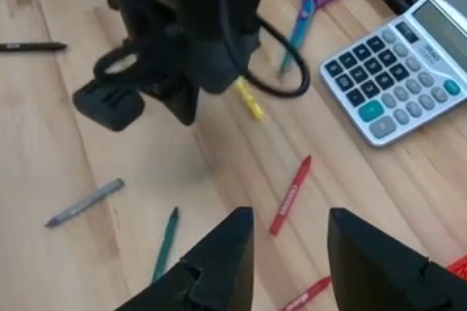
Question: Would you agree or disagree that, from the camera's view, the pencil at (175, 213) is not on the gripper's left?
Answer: disagree

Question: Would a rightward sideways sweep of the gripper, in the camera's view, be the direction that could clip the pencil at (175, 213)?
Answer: no

